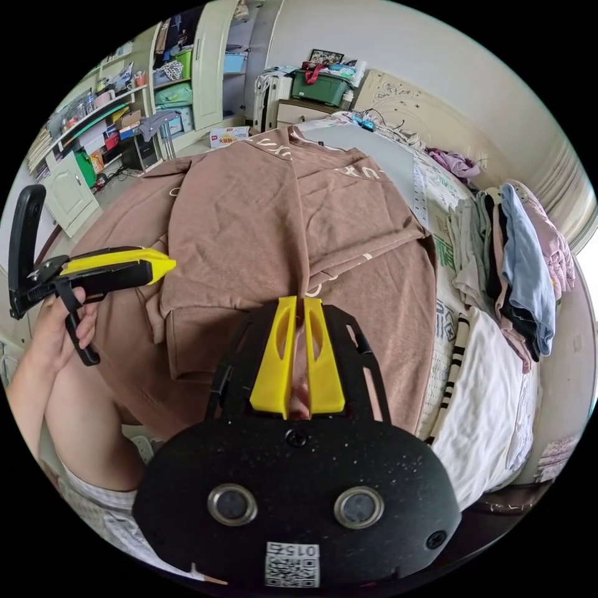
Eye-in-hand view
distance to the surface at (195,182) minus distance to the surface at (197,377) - 101 mm.
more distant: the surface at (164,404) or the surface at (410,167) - The surface at (410,167).
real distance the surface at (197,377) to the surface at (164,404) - 51 mm.
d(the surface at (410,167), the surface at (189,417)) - 1117 mm.
